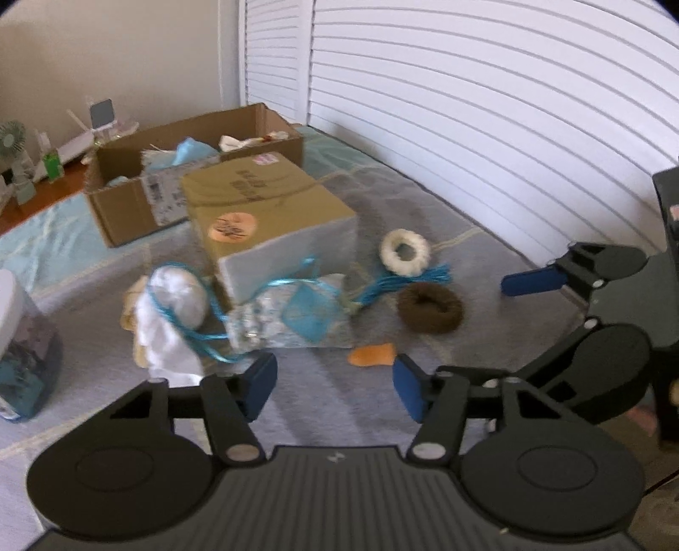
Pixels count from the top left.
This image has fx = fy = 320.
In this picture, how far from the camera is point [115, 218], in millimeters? 238 millimeters
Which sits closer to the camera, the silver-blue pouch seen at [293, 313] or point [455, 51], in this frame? the silver-blue pouch seen at [293, 313]
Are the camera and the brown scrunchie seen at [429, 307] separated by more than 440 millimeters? no
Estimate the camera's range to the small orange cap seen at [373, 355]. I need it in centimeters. 18.7 centimeters
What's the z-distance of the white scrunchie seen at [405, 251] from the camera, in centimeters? 26.3 centimeters
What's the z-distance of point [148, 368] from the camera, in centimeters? 17.6 centimeters
